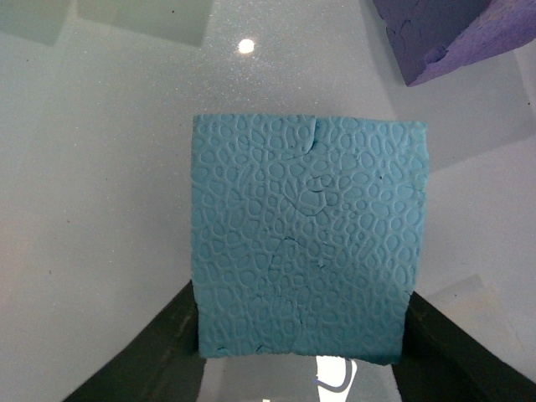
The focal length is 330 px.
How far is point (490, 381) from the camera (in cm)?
6.1
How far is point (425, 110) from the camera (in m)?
0.149
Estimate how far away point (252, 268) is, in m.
0.079
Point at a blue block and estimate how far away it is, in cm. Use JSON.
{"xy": [310, 204], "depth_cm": 7.9}
